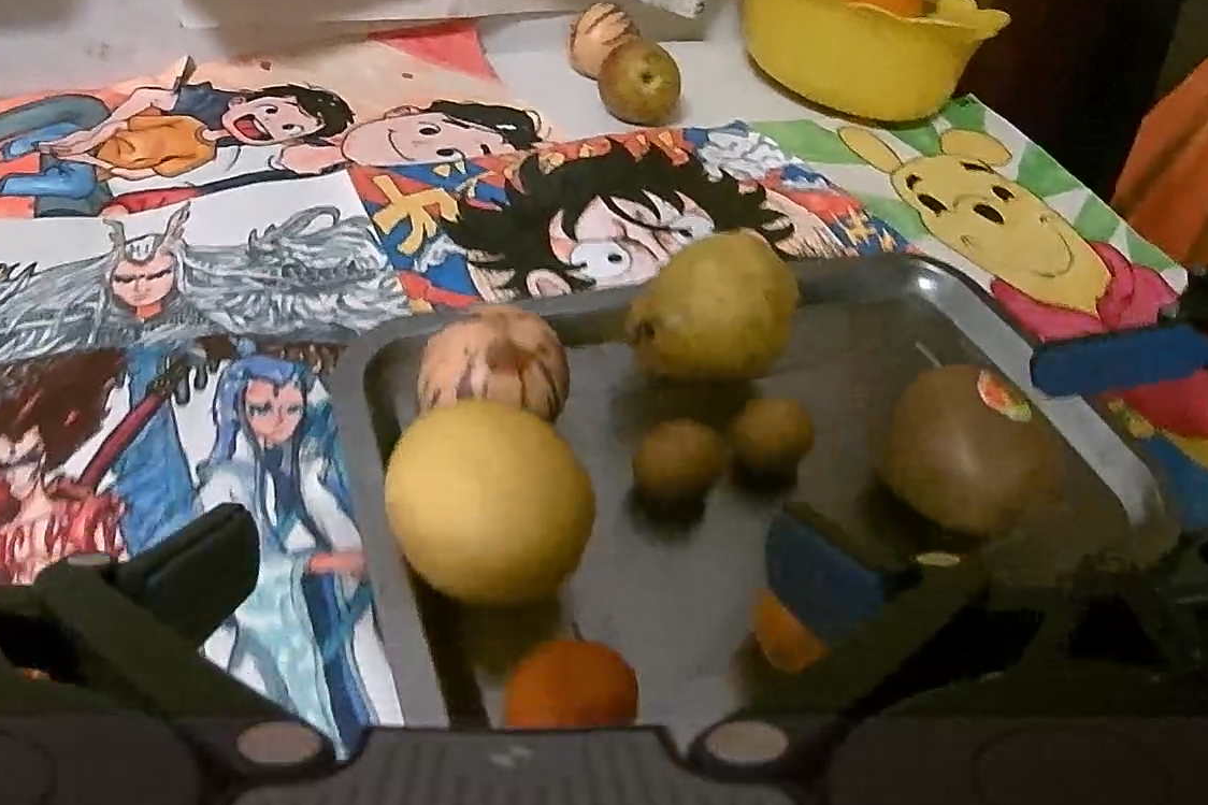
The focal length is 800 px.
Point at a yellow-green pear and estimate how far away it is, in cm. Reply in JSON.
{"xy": [716, 307], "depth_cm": 27.5}
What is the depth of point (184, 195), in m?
0.380
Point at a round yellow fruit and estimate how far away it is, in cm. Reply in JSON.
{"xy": [490, 504], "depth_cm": 19.9}
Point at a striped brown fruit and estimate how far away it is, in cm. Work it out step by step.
Pixel: (495, 375)
Edge pixels: (420, 358), (569, 366)
Size in pixels = √((569 - 420)² + (366 - 358)²) = 149 px
Actual size ≈ 4.9 cm
Depth = focal length × actual size / size in pixels = 800 × 4.9 / 149 = 26.3 cm
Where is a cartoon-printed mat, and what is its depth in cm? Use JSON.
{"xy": [130, 262], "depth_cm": 33.3}
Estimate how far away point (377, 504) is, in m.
0.234
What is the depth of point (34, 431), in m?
0.240
